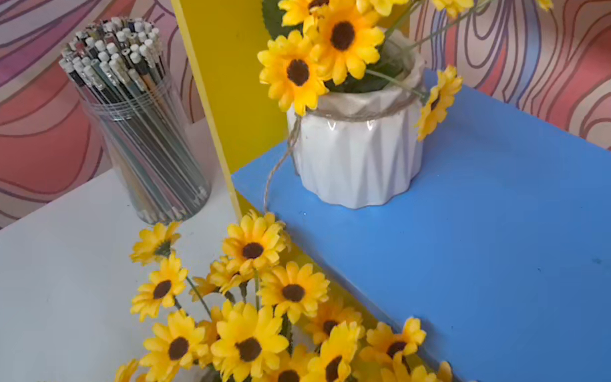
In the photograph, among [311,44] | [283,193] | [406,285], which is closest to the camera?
[311,44]

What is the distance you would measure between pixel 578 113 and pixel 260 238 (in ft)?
1.357

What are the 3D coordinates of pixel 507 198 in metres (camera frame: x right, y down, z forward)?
(0.138, 0.005, 0.293)

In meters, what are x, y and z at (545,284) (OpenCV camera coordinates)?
(0.138, 0.050, 0.247)

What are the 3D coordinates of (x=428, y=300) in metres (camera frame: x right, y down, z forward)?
(0.070, 0.057, 0.249)

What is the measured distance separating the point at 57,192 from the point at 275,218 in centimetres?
41.8

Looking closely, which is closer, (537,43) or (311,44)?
(311,44)

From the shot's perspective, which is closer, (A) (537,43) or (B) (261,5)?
(B) (261,5)

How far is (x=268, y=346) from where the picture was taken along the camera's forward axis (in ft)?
0.753

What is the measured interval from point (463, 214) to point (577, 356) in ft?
0.329

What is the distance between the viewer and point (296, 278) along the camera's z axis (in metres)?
0.249

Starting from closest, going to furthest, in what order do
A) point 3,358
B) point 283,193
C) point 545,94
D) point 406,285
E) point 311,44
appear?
point 311,44, point 406,285, point 283,193, point 3,358, point 545,94

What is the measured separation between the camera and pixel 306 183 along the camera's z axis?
30.2 centimetres

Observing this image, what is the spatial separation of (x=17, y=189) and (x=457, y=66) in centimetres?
56.7

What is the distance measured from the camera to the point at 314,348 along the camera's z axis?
0.245 meters

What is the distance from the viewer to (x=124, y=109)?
0.416 m

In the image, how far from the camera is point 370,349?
0.228 m

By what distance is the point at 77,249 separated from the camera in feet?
1.610

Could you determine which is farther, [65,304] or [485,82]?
[485,82]

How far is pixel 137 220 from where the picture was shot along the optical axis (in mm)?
510

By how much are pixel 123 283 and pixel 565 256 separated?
0.388 meters

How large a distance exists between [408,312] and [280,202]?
11.3 centimetres

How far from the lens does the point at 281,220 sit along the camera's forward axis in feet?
0.988
